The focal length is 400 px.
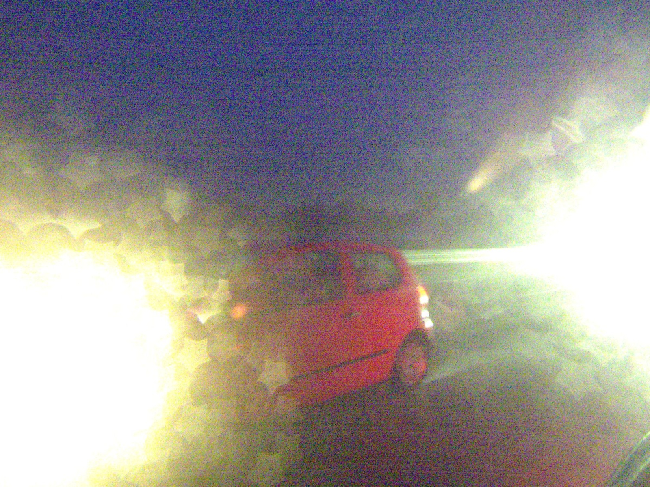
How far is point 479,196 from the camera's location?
39.8 inches

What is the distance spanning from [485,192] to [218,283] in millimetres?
3262

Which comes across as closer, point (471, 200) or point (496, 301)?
point (471, 200)

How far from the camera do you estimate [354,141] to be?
2.29m

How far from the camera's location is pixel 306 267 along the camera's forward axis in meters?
3.33

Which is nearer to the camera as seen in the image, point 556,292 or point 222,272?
point 222,272

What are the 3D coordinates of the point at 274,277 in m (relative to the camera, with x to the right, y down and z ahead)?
(-0.46, 0.29, 3.61)

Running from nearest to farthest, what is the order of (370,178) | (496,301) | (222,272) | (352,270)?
(370,178) → (352,270) → (222,272) → (496,301)

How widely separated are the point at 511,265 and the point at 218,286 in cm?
2442

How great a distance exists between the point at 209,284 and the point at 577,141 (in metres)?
3.38

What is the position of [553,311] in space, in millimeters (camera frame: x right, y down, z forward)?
(4888, 1407, 8583)

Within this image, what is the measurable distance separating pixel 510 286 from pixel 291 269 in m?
11.8

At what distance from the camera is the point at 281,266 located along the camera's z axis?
3498mm

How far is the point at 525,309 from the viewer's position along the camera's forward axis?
29.2 ft

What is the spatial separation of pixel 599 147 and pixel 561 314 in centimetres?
690

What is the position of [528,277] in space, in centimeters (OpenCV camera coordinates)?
(836, 136, 1655)

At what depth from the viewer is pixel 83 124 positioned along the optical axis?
6.42 meters

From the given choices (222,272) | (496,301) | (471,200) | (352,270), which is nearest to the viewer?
(471,200)

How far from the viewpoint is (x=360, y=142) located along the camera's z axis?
214 centimetres

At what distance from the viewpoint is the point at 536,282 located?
1454 cm

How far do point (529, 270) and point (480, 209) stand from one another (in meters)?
21.9

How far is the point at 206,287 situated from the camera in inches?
160

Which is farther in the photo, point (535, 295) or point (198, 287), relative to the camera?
point (535, 295)
